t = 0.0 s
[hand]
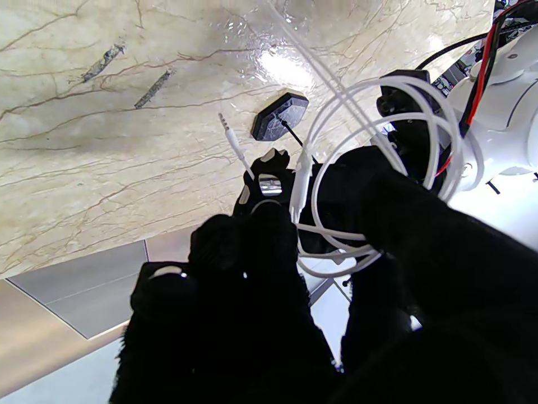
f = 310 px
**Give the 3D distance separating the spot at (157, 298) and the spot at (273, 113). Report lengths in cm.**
37.8

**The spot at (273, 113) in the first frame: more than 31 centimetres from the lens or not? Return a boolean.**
True

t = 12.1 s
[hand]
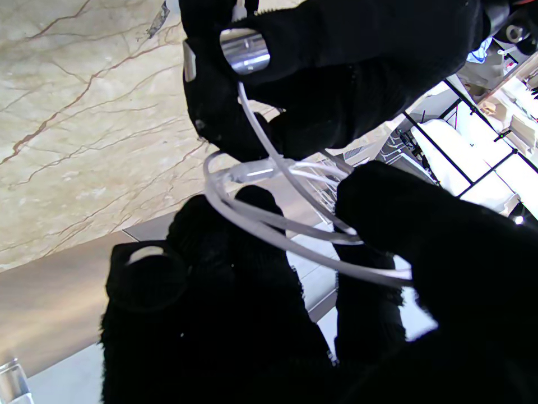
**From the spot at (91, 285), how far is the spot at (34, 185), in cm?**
20.3

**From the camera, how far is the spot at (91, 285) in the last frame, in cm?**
45.9

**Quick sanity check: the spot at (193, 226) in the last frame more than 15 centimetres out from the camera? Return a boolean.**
False

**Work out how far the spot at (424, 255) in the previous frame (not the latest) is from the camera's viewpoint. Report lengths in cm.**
6.7

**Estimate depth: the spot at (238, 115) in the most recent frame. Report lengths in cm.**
12.5

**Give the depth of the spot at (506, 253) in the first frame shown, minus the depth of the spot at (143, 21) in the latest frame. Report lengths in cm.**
-18.0

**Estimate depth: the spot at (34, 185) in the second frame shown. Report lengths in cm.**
31.2

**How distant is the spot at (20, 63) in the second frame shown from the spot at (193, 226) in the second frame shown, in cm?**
21.1

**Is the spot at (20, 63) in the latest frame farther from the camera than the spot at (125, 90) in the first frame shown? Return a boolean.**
False

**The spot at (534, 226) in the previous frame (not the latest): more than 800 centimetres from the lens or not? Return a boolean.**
False

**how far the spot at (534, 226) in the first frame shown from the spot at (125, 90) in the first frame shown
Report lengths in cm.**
456.7

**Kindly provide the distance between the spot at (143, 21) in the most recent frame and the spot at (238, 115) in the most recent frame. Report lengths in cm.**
17.3

